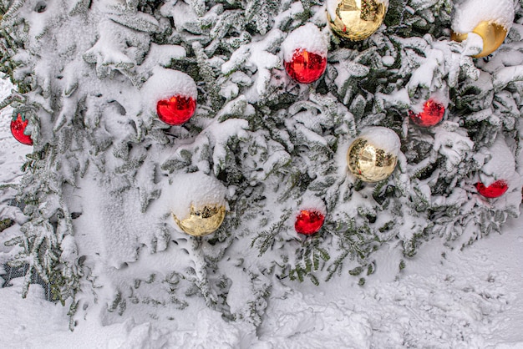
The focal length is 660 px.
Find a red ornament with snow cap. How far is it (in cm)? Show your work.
Pixel: (305, 53)
Endpoints: (303, 83), (307, 23)
Span in the image = sqrt((307 - 303)^2 + (83 - 23)^2) = 60 px
True span: about 15.8 cm
Distance = focal length * true span / span in the image = 660 * 15.8 / 60 = 173.8 cm
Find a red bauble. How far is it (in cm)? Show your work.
Pixel: (306, 66)
Endpoints: (285, 68), (326, 65)
Span in the image = sqrt((326 - 285)^2 + (68 - 65)^2) = 41 px
True span: about 10.9 cm
Distance = focal length * true span / span in the image = 660 * 10.9 / 41 = 175.5 cm
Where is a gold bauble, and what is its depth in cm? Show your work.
Pixel: (487, 36)
Endpoints: (450, 38), (505, 35)
Span in the image = sqrt((505 - 450)^2 + (38 - 35)^2) = 55 px
True span: about 15.5 cm
Distance = focal length * true span / span in the image = 660 * 15.5 / 55 = 186.0 cm
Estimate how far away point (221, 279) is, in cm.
205.7
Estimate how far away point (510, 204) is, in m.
2.206
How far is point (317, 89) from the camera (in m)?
1.887
